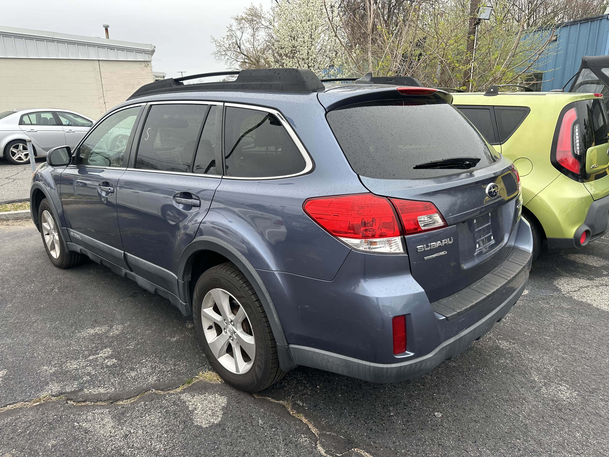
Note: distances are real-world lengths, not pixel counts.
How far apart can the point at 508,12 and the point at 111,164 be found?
837 centimetres

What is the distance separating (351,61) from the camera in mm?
10211

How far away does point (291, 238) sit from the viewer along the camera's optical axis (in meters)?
2.09

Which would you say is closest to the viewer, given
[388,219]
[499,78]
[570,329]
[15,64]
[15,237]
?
[388,219]

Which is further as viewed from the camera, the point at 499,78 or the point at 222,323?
the point at 499,78

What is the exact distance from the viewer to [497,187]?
96.7 inches

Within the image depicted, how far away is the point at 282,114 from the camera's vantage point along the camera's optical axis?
7.54 feet

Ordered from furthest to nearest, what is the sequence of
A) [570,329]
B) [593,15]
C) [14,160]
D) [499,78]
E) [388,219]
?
1. [593,15]
2. [14,160]
3. [499,78]
4. [570,329]
5. [388,219]

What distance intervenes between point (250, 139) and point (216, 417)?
155 centimetres

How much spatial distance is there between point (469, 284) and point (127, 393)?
2.08 metres

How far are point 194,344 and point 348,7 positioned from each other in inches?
353

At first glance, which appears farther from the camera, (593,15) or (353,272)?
(593,15)

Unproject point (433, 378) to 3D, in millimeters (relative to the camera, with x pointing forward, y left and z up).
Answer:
(2717, -802, -935)

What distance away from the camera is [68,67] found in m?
18.7

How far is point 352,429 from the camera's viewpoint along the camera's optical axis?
7.55ft

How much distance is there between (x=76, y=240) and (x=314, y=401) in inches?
110

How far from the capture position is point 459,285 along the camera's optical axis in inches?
87.5

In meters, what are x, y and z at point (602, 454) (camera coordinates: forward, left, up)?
(2.09, -1.43, -1.08)

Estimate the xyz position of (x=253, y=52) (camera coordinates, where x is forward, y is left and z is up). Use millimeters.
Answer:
(29812, 3506, 12057)

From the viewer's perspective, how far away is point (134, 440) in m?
2.25

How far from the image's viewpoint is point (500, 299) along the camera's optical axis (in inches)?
95.0

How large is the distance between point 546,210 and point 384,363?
2798 millimetres

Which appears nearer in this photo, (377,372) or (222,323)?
(377,372)
